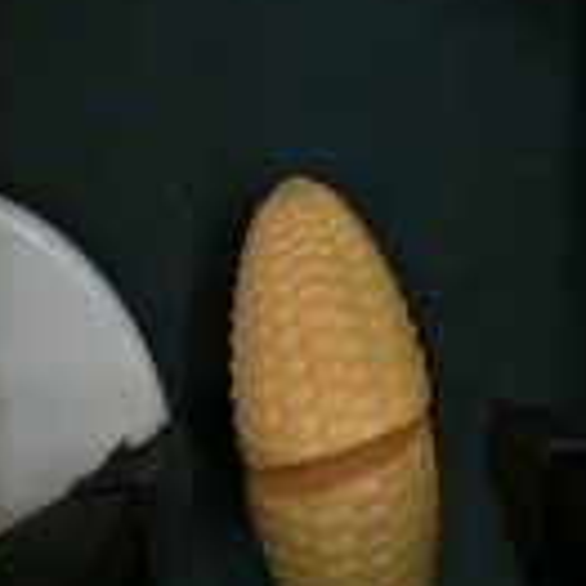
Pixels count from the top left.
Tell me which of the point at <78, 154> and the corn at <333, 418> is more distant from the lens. The point at <78, 154>, I'd say.
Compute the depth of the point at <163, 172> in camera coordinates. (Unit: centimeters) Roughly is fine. 15 cm.
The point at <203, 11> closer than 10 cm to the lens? Nope.
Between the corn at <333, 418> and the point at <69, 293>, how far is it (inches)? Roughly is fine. About 2 in apart.
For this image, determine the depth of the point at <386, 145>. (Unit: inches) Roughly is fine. 6 in, roughly.
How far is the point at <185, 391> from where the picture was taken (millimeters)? It's roughly 152 mm from the lens.
